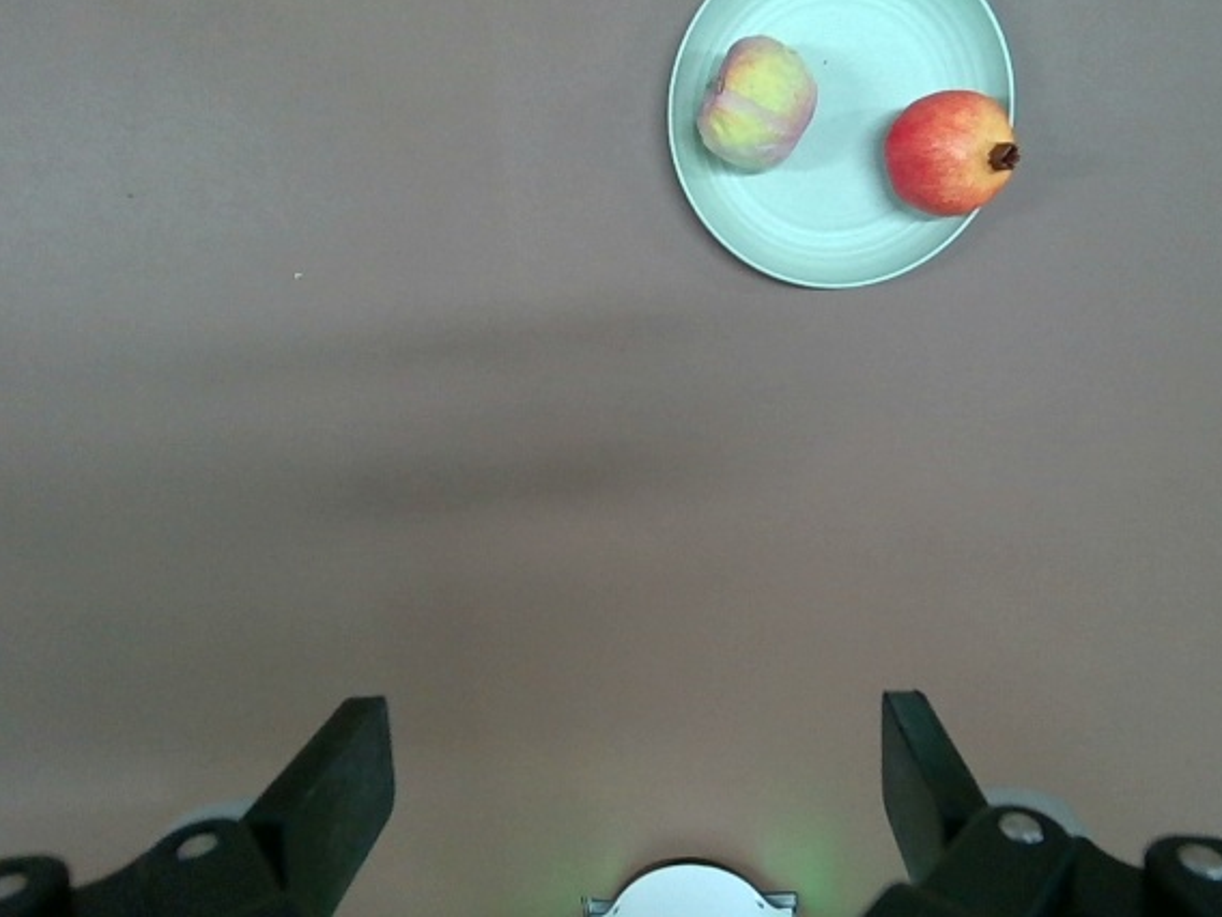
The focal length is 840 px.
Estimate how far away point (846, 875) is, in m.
0.710
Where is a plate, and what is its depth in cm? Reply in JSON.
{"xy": [889, 24], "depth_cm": 54.3}
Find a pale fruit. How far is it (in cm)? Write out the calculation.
Position in the image: (756, 115)
Edges: (730, 163), (788, 48)
Apparent span = sqrt((788 - 730)^2 + (163 - 48)^2) = 129 px
Physical span: about 7.6 cm
Depth = focal length * physical span / apparent span = 840 * 7.6 / 129 = 49.5 cm
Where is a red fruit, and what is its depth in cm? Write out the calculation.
Position in the image: (951, 151)
Edges: (891, 182), (1010, 123)
Apparent span = sqrt((1010 - 891)^2 + (182 - 123)^2) = 133 px
Physical span: about 7.6 cm
Depth = focal length * physical span / apparent span = 840 * 7.6 / 133 = 48.0 cm
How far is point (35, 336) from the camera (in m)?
0.611
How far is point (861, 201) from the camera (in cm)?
57.1
